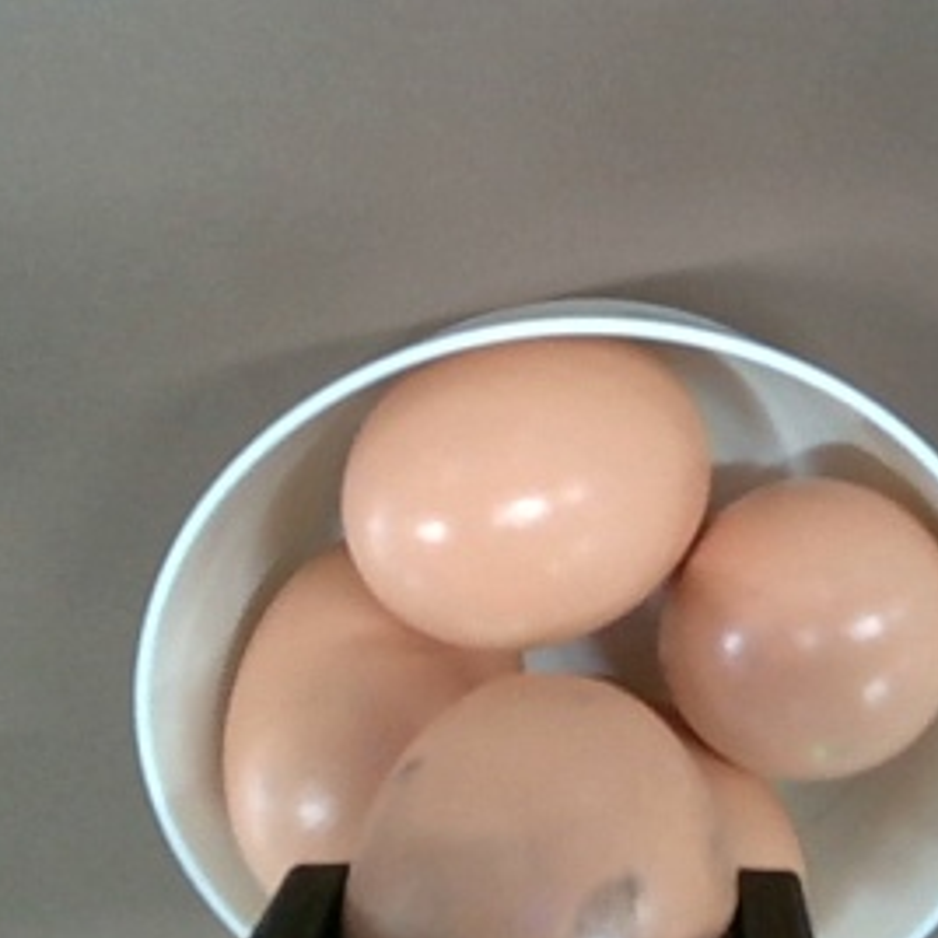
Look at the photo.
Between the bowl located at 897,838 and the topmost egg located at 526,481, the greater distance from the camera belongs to the bowl.
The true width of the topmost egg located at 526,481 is 4.5cm.
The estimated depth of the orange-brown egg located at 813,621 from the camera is 17.3cm.
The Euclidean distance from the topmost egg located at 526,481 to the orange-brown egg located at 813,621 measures 4.1cm.
